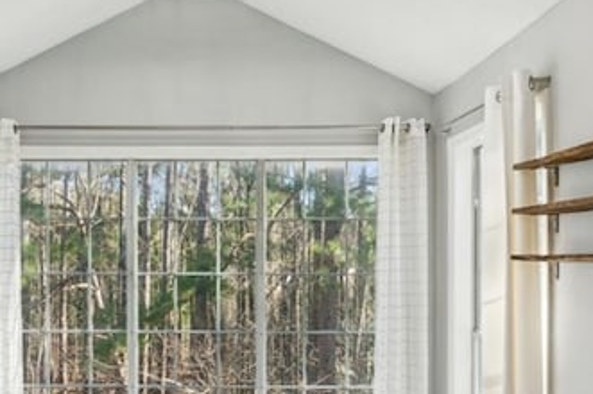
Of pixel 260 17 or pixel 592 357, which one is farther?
pixel 260 17

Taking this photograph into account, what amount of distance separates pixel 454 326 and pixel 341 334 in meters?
0.66

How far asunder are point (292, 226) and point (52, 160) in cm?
153

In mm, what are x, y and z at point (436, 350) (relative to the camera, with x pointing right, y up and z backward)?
(822, -919, -4068)

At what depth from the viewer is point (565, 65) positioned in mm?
2789

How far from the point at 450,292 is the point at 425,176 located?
0.68m

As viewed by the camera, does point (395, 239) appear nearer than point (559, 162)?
No

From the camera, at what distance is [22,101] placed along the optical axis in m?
3.94

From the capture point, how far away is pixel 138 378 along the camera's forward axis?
3.96 meters

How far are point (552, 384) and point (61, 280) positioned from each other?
2.73 m

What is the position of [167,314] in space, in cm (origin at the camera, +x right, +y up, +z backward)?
(-79, -72, -402)

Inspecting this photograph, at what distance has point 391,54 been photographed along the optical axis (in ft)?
12.9

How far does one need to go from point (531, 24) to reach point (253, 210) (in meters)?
1.82

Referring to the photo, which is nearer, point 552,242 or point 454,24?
point 552,242

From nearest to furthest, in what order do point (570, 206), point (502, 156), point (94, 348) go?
point (570, 206), point (502, 156), point (94, 348)

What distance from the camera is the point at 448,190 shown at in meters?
4.03

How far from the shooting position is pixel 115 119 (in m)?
3.98

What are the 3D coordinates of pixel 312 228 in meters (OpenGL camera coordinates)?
(0.09, -0.20, -4.17)

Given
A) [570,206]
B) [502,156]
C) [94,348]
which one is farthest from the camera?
[94,348]

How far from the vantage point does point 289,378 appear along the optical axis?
4078 millimetres

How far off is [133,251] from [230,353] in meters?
0.87

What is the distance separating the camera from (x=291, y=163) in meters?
4.20

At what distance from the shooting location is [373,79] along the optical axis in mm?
4189
